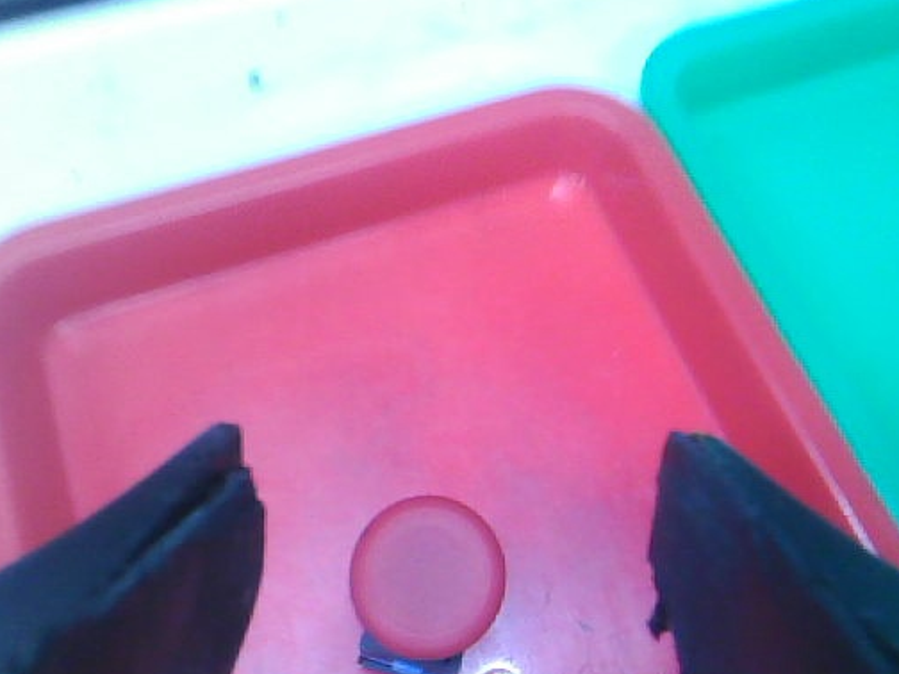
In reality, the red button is 37 mm wide.
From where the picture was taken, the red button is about 210 mm away.
